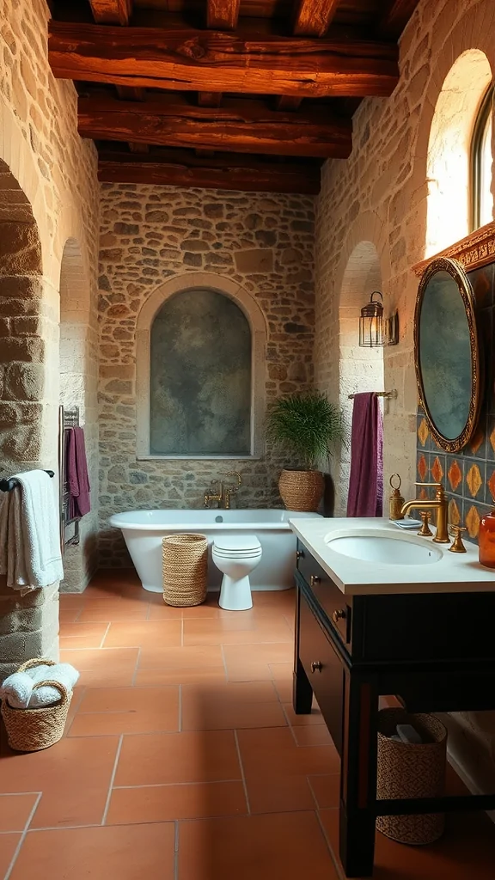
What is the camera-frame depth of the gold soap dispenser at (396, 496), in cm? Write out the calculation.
Edge pixels: (396, 473), (396, 520)
True size parallel to the image plane ≈ 21.2 cm
Size in the image = 520 − 473 = 47 px
Focal length ≈ 590 px
Distance = focal length × true size ÷ size in the image = 590 × 21.2 ÷ 47 = 266.1 cm
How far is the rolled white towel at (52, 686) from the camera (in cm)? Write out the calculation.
Edge pixels: (32, 678), (78, 678)
True size parallel to the image plane ≈ 21.7 cm
Size in the image = 78 − 32 = 46 px
Distance = focal length × true size ÷ size in the image = 590 × 21.7 ÷ 46 = 278.3 cm
